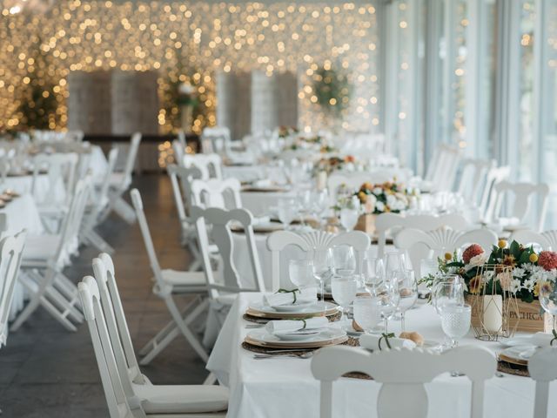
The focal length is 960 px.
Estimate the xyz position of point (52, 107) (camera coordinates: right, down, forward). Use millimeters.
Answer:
(-4415, -1982, 18703)

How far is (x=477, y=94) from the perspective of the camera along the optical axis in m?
11.0

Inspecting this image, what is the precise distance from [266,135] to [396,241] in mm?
11189

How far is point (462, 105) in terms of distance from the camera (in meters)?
12.0

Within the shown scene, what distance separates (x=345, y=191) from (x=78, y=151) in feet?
17.9

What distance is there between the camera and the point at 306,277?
3.31 meters

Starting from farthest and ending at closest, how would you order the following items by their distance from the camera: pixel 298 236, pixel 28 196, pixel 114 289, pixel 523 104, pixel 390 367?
1. pixel 523 104
2. pixel 28 196
3. pixel 298 236
4. pixel 114 289
5. pixel 390 367

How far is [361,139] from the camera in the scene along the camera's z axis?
14695mm

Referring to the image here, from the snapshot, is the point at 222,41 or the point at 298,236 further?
the point at 222,41

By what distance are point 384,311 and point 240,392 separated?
52 cm

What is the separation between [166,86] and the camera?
1897 cm

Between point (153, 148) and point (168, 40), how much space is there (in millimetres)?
2161

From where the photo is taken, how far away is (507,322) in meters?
2.98

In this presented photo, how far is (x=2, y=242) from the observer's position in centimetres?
390

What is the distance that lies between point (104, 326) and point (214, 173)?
6.78 m

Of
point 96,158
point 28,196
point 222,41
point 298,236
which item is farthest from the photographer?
point 222,41

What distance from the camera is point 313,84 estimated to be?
1856 centimetres

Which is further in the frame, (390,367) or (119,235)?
(119,235)

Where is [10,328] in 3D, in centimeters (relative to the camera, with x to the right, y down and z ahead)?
(-175, 78, 624)

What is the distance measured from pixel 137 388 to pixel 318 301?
0.70 m

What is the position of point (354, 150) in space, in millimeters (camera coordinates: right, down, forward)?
(966, -745, 12133)

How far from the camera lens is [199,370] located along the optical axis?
209 inches

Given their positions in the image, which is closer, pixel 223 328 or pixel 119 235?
pixel 223 328
